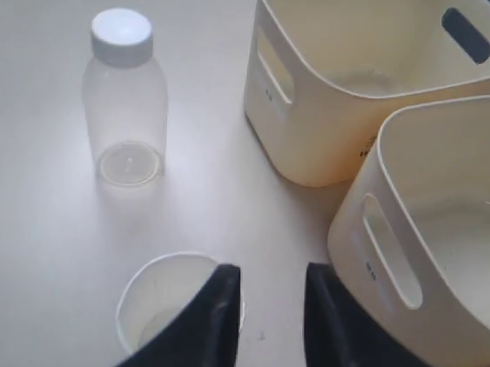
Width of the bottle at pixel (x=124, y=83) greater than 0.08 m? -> no
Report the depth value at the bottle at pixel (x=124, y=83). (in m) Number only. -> 0.288
